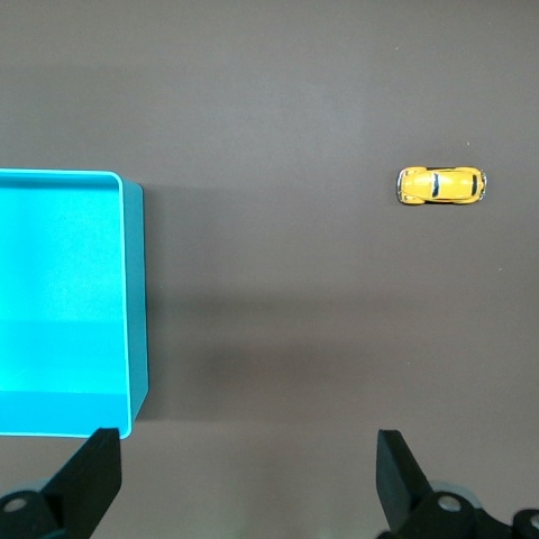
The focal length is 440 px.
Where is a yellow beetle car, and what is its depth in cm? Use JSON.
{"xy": [421, 184], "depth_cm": 54.7}
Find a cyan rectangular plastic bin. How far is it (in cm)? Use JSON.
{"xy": [29, 255], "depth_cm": 57.8}
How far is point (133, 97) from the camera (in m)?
0.549
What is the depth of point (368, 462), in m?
0.637
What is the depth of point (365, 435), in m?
0.630
